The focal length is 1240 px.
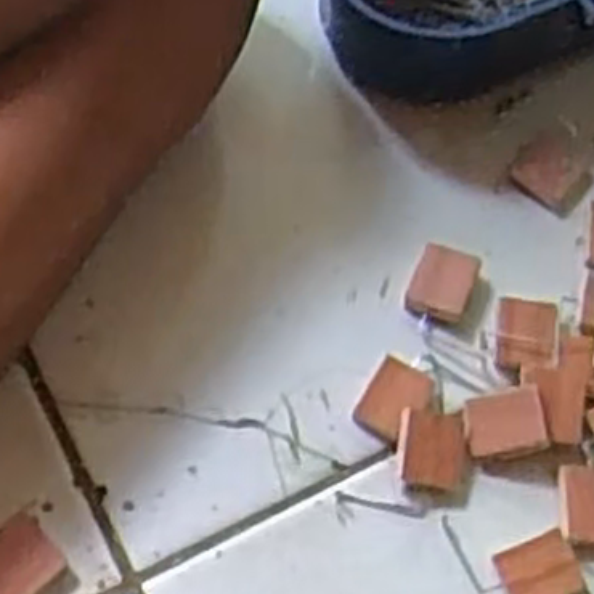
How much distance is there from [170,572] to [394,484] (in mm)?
73

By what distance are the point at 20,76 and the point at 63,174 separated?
0.030 meters

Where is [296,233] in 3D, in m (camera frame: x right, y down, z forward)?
(0.000, -0.022, 0.421)

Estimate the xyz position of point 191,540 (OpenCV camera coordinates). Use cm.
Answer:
(-3.2, 7.3, 37.6)

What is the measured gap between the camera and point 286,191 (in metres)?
0.430

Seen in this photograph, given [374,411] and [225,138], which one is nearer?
[374,411]

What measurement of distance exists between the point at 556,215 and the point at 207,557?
167 mm

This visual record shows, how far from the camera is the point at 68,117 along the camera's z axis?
344mm

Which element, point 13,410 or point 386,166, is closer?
point 13,410

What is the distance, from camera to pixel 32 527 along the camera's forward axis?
36.8 cm

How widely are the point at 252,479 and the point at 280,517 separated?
0.57 inches

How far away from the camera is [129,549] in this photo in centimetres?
37.2

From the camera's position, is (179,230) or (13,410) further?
(179,230)

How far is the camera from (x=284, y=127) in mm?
443

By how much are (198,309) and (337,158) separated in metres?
0.077

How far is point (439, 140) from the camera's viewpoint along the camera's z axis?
17.36 inches

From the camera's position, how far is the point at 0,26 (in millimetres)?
335

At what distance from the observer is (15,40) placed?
0.336 metres

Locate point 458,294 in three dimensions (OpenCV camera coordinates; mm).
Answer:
(53, -1, 412)

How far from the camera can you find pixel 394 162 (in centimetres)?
43.6

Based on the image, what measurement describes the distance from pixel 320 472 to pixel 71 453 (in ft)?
0.252
